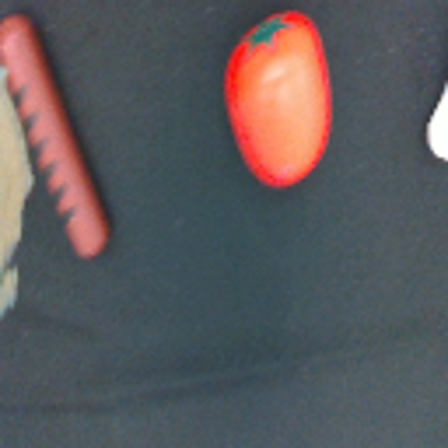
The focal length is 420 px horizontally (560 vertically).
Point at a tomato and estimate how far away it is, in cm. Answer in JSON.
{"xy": [278, 99], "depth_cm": 20.2}
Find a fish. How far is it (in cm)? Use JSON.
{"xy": [439, 127], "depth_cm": 25.3}
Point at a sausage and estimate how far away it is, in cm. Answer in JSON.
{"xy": [54, 138], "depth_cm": 23.9}
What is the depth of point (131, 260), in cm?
28.6
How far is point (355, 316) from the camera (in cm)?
30.2
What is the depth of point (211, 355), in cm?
31.3
